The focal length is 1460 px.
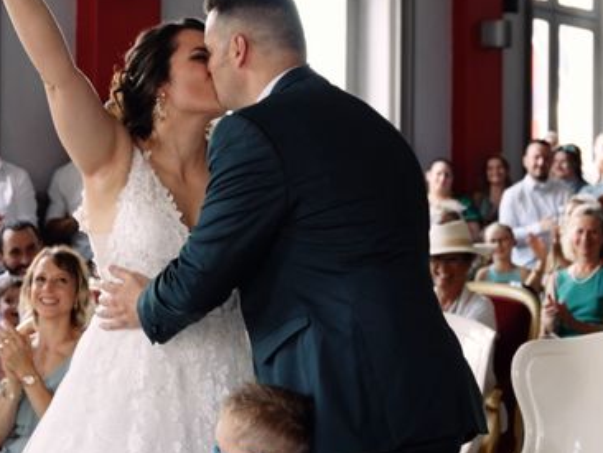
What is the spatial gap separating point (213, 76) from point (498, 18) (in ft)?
27.0

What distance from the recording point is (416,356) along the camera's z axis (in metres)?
2.17

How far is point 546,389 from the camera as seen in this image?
3385mm

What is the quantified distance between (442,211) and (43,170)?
6.36 feet

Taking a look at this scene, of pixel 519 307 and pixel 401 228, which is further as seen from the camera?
pixel 519 307

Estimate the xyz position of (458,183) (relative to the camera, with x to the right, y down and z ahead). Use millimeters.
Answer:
(1078, -293, 9949)

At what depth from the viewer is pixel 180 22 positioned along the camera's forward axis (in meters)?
2.66

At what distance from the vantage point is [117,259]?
8.54 feet

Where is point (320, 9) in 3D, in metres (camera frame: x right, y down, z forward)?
(0.12, -1.41, 9.39)

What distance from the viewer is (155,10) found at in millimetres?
7405

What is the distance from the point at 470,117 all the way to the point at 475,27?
2.16 ft

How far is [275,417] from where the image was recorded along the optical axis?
2.18 meters

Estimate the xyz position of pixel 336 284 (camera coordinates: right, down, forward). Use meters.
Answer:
(0.05, 0.09, 2.16)

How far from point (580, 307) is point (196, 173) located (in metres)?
3.59

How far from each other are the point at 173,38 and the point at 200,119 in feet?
0.51

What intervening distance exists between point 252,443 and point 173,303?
0.80 feet

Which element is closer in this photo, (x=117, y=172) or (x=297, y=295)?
(x=297, y=295)

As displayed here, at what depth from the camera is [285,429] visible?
2182 millimetres

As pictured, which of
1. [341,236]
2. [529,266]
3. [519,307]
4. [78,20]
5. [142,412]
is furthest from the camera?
[529,266]

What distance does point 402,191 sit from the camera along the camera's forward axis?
2.22m

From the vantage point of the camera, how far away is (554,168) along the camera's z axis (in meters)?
9.13

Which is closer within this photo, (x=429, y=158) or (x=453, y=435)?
(x=453, y=435)

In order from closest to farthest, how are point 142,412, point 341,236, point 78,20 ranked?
point 341,236
point 142,412
point 78,20
